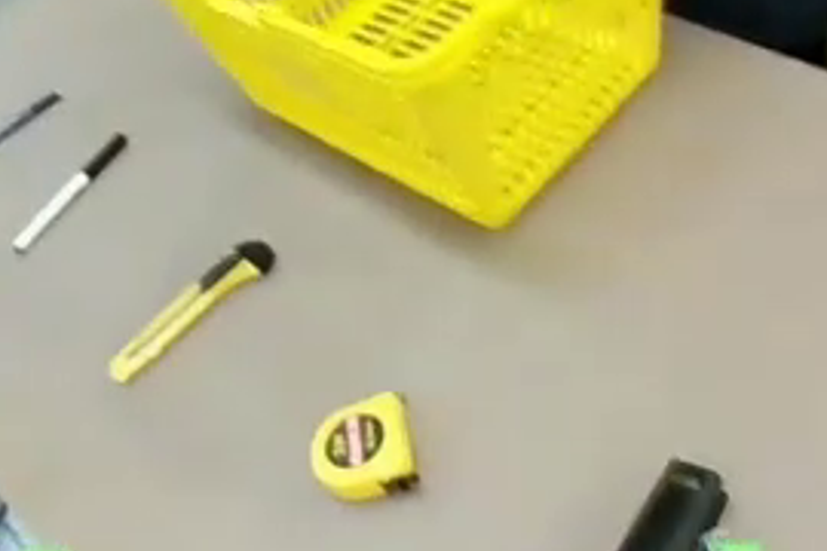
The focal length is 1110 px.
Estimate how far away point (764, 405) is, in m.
0.60
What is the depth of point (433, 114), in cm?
63.6
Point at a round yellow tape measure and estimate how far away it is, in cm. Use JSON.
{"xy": [362, 448], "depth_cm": 64.3}
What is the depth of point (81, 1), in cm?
115.3
